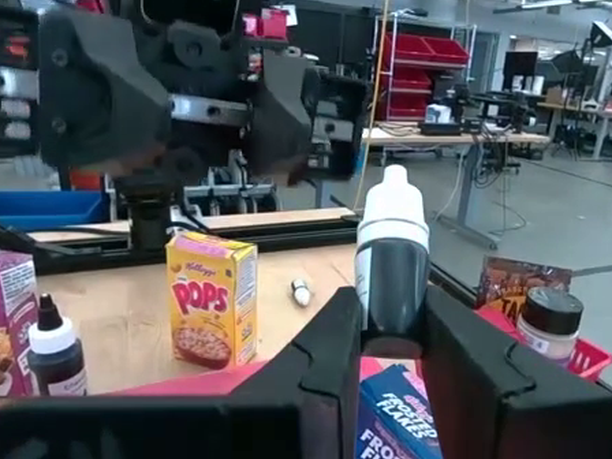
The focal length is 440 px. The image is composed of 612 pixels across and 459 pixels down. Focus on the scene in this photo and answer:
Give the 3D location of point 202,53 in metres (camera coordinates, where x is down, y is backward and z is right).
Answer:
(-0.080, -0.205, -0.046)

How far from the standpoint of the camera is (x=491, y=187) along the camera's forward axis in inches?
161.40

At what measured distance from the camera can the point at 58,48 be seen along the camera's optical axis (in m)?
0.163

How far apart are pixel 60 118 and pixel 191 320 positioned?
28.5 cm

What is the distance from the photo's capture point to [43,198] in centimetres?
226.9

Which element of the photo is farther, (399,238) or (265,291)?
(265,291)

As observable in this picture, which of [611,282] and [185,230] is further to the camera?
[611,282]

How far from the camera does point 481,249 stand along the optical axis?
299.0 centimetres

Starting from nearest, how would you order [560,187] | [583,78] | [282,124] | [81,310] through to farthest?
[282,124], [81,310], [560,187], [583,78]

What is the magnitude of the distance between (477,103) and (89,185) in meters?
2.713

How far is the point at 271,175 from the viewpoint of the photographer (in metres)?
0.182

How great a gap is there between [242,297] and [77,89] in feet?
0.882

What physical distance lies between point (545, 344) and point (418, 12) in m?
5.571

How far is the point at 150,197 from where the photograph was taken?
635 mm

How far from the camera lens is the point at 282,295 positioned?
0.574m

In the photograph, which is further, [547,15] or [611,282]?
[547,15]

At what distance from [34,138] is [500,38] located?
6093mm

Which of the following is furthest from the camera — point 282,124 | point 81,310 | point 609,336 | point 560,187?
point 560,187

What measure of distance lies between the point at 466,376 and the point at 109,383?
41.9cm

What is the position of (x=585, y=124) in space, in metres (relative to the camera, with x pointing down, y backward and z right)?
(-1.379, -5.505, 3.685)

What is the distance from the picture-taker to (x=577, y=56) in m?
5.031

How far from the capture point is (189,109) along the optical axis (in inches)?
7.94

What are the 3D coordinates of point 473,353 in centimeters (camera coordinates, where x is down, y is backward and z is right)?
(2.0, -6.8, 2.7)
